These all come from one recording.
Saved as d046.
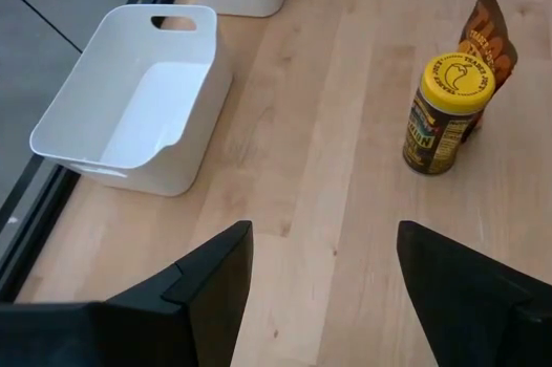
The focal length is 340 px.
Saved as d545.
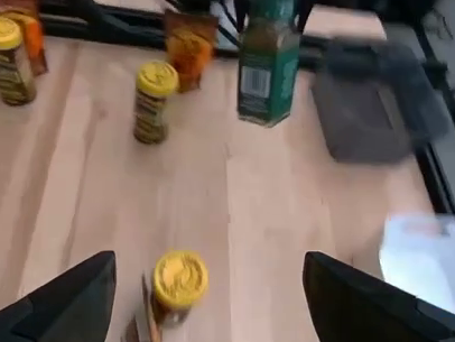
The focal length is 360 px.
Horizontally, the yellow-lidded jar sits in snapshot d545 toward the left.
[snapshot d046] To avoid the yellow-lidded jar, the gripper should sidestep left.
